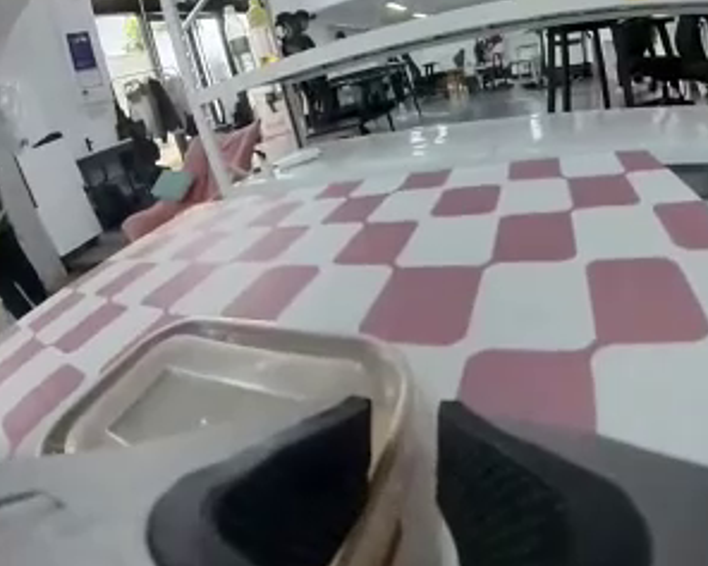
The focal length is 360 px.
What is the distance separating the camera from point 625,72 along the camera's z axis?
149.0 cm

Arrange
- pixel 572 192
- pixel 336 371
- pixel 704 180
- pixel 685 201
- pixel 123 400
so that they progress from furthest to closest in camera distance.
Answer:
pixel 704 180, pixel 572 192, pixel 685 201, pixel 123 400, pixel 336 371

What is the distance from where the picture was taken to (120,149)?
3.749m

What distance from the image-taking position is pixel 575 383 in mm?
154

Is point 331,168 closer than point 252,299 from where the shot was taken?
No

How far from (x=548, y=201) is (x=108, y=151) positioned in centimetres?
467.6

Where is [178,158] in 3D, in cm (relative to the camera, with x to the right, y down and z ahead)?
(-255.9, -169.3, 477.3)

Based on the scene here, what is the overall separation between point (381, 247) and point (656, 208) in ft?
0.836

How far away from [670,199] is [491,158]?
0.769m

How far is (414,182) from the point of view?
0.477 metres

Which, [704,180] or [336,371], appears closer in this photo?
[336,371]

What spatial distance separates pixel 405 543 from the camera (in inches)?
5.35

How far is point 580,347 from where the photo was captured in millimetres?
169

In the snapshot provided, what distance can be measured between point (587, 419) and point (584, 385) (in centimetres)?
1.9

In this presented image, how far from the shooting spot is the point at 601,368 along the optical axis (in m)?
0.153

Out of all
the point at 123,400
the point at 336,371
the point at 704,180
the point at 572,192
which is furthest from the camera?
the point at 704,180

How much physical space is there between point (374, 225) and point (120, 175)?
4.519 meters

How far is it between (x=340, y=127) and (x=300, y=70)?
43.69 inches

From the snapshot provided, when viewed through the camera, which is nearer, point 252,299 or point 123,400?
point 123,400

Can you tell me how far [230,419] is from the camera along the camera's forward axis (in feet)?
0.580

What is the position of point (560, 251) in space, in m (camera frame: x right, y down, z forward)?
(0.156, -0.020, 0.243)

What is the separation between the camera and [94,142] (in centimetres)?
361.7

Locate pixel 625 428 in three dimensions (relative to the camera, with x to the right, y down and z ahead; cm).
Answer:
(11.1, 6.7, 12.5)
